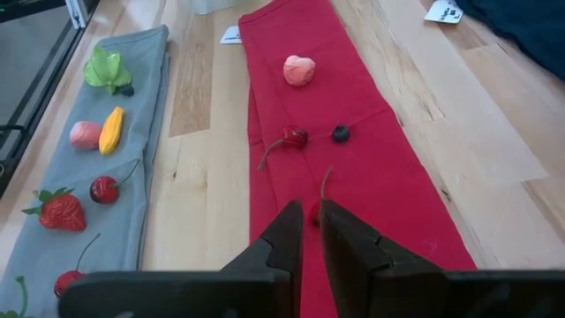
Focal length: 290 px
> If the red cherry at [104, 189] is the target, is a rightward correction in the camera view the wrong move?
yes
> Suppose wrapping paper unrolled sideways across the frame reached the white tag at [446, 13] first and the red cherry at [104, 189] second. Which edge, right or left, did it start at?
right
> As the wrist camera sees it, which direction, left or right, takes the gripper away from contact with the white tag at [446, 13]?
left
